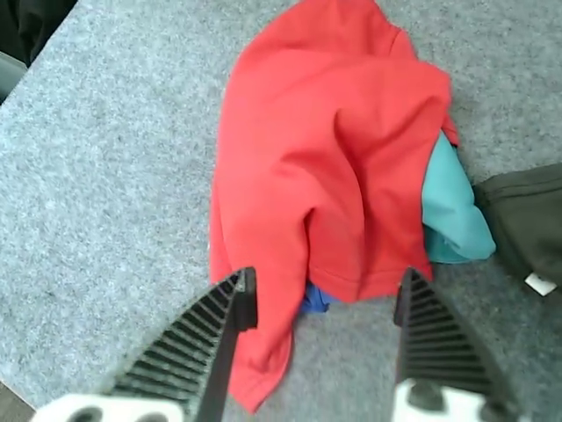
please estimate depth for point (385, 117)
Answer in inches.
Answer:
approx. 9.2 in
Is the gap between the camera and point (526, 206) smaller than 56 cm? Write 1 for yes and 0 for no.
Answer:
1
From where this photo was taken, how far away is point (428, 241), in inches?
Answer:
approx. 10.5 in
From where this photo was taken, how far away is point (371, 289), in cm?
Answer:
approx. 26.6 cm
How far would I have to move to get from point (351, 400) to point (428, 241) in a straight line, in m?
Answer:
approx. 0.121 m
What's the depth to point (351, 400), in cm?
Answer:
approx. 27.5 cm
